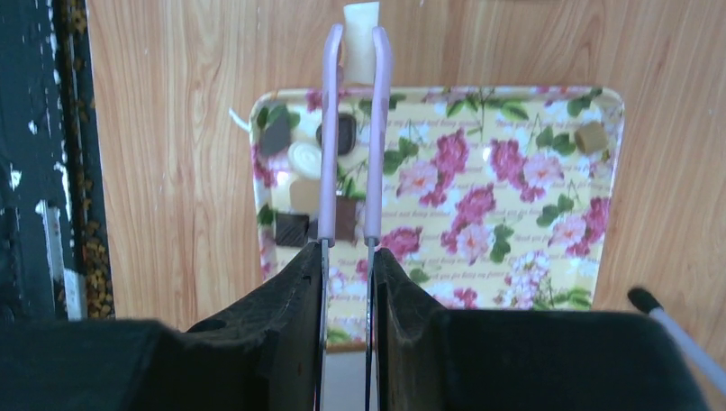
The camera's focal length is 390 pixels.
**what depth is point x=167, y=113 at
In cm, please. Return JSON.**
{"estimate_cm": 29.1}

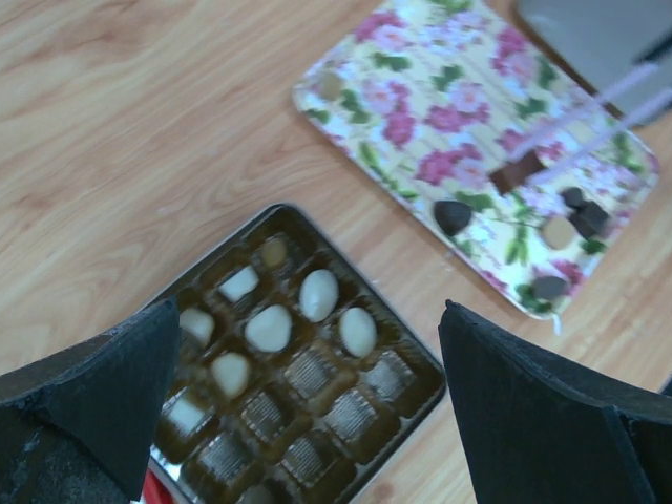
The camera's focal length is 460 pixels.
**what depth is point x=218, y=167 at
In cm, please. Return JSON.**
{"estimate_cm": 37.7}

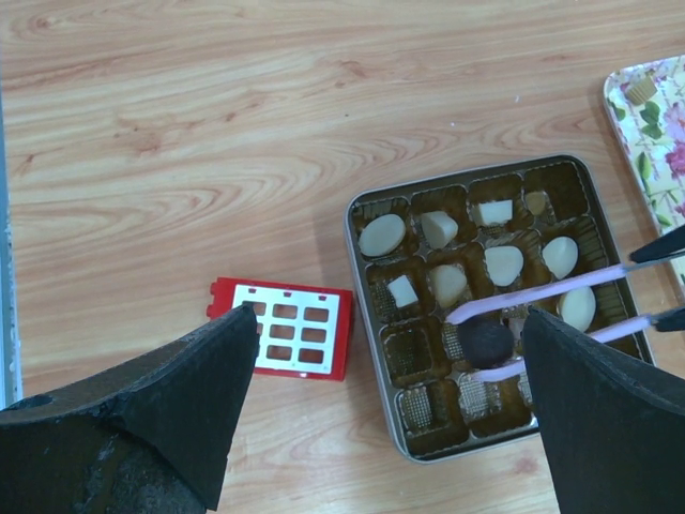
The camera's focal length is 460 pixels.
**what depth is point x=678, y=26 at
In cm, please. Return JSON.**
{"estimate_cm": 40.6}

